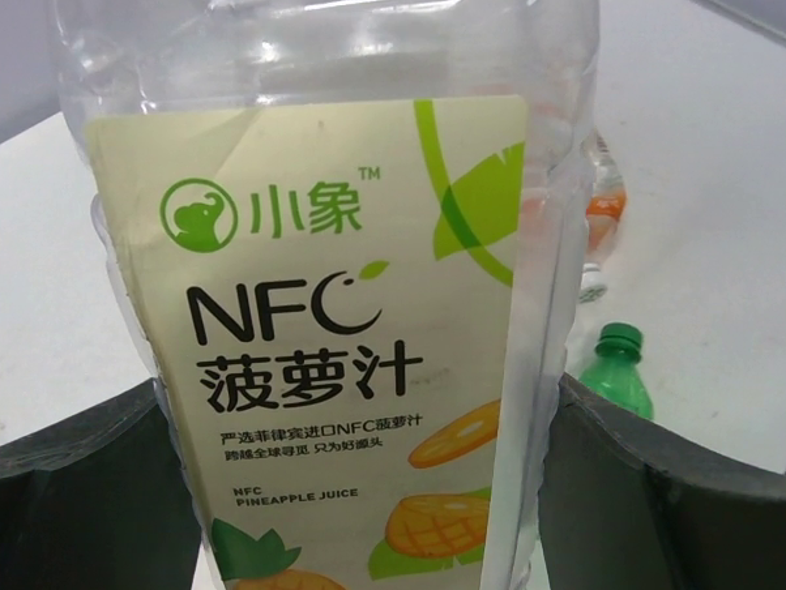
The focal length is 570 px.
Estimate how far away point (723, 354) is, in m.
0.436
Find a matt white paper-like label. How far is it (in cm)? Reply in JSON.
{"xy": [311, 221], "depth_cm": 7.2}
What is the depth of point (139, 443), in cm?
9.2
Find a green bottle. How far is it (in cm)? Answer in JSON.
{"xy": [611, 377], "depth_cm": 38.2}
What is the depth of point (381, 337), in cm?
8.2
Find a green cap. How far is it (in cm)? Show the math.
Pixel: (623, 338)
Opposite edges: (600, 337), (641, 342)
Size in the image = sqrt((641 - 600)**2 + (342 - 337)**2) = 41 px
Real size ~ 2.8 cm
Depth = focal length * real size / size in the image = 570 * 2.8 / 41 = 38.9 cm
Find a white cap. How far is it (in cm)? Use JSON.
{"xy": [592, 286], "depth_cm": 43.6}
